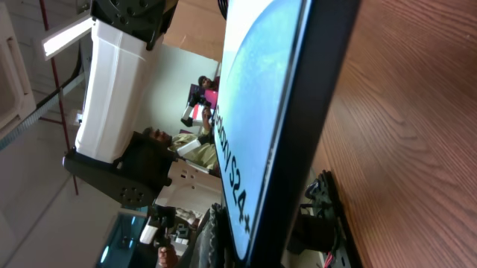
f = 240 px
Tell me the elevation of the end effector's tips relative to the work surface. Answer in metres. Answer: about 0.309 m
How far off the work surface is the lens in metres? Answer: about 0.334 m
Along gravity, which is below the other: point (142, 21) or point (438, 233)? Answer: point (438, 233)
